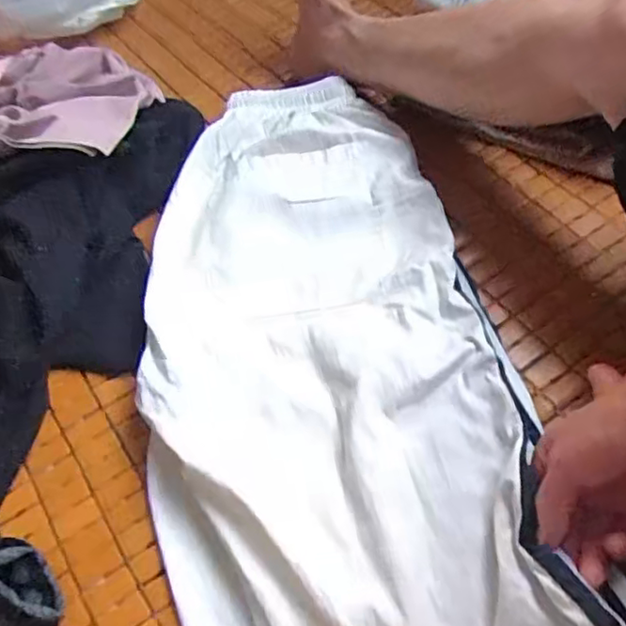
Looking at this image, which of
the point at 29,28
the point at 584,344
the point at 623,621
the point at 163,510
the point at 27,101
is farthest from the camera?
the point at 29,28

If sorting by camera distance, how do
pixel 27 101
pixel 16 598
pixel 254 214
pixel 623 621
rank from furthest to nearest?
pixel 27 101 > pixel 254 214 > pixel 16 598 > pixel 623 621

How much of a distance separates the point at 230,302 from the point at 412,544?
0.791 feet

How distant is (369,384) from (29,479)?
273mm

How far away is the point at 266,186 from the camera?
1.976 ft

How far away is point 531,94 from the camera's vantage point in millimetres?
494

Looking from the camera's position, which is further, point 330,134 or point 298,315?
point 330,134

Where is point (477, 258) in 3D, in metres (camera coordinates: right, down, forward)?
(0.149, -0.049, 0.584)

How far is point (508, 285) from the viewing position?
0.560 meters

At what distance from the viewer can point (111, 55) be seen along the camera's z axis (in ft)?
2.291

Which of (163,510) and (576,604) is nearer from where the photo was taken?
(576,604)

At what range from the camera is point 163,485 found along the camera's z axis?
17.99 inches

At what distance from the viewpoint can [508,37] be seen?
504 mm

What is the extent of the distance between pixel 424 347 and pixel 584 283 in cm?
15.9

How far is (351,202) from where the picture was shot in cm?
58.9

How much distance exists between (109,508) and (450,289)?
0.314 m

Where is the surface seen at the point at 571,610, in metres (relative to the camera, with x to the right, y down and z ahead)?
(0.144, 0.165, 0.369)

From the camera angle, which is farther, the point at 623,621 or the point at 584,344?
the point at 584,344

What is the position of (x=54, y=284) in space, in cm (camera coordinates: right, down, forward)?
(-23.3, -2.6, 58.2)

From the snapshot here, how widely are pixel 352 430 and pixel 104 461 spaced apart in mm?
192

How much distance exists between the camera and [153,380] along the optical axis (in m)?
0.493

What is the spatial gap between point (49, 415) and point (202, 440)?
15.5 cm

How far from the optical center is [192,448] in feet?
1.506
